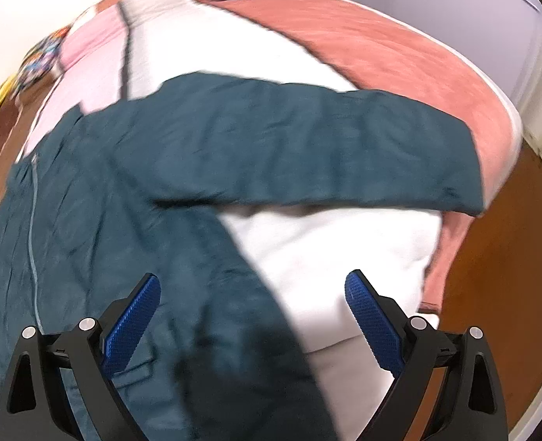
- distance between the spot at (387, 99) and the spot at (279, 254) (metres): 0.222
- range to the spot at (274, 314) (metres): 0.157
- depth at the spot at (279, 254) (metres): 0.190
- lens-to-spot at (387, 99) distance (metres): 0.236
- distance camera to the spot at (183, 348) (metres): 0.155
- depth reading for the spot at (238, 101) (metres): 0.248
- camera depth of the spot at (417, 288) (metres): 0.165
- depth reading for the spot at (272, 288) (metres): 0.177
